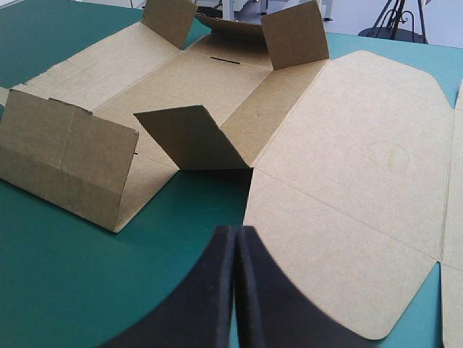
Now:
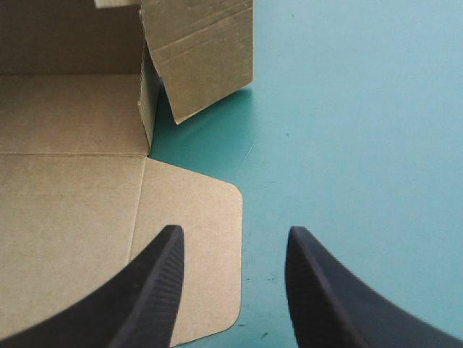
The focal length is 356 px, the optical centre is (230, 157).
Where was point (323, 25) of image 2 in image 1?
[376, 92]
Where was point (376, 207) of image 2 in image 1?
[425, 212]
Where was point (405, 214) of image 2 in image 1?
[453, 222]
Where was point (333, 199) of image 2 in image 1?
[384, 200]
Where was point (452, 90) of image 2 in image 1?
out of view
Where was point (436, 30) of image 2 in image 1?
out of view
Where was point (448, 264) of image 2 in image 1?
out of view
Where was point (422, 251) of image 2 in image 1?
out of view
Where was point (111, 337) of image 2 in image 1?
on the gripper
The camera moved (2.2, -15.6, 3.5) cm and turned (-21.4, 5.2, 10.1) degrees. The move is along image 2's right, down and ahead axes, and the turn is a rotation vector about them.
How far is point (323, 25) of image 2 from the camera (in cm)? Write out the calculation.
Match in image 1: (376, 92)
Lens distortion: small
Without the rotation = (376, 92) rotated by (21.4, -5.2, -10.1) degrees = (332, -85)
Disparity in y = -85 - 25 = -110 px
Pixels from centre = -85 - 157 = -242 px
Depth = (focal length * move down - pixels from centre * move ahead) / disparity = (356 * (-15.6) - (-242) * 3.5) / (-110) = (-5553.6 - (-847)) / (-110) = -4706.6 / (-110) = 42.8 cm
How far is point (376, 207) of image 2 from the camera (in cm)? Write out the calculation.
Match in image 1: (425, 212)
Lens distortion: small
Without the rotation = (425, 212) rotated by (21.4, -5.2, -10.1) degrees = (385, 46)
Disparity in y = 46 - 207 = -161 px
Pixels from centre = 46 - 157 = -111 px
Depth = (focal length * move down - pixels from centre * move ahead) / disparity = (356 * (-15.6) - (-111) * 3.5) / (-161) = (-5553.6 - (-388.5)) / (-161) = -5165.1 / (-161) = 32.1 cm
